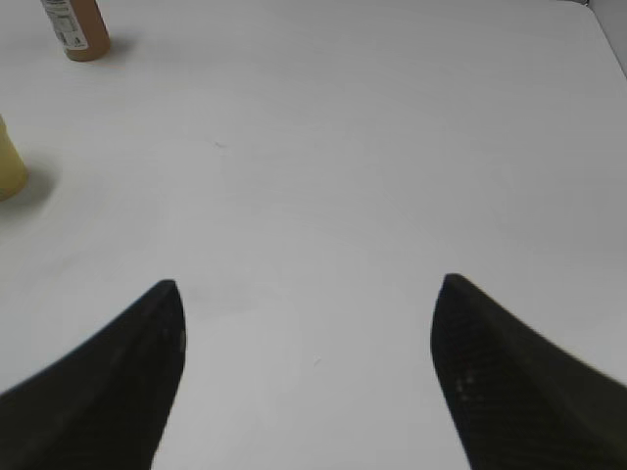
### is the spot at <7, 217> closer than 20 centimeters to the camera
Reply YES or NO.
NO.

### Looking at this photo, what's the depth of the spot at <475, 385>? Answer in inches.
3.9 inches.

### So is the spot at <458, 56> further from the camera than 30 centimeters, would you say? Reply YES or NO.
YES.

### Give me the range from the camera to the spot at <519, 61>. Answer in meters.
0.521 meters.

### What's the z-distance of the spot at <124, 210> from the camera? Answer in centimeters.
40.7 centimeters.

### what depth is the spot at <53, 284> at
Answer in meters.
0.364 meters.

